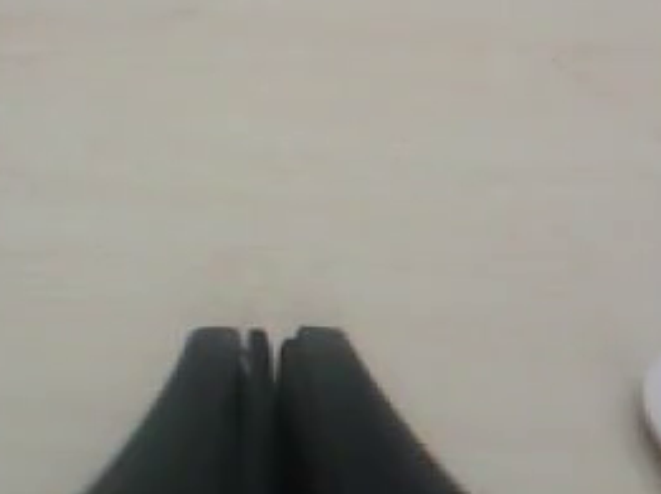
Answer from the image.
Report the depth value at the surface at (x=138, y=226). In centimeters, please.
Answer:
44.1 cm
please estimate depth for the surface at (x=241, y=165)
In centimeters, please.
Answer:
47.4 cm
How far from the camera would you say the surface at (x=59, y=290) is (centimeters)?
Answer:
41.2 cm
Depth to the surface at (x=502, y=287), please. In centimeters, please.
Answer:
42.8 cm
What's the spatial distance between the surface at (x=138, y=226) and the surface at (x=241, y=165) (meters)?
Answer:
0.053 m
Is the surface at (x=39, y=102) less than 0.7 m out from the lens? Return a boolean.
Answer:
true
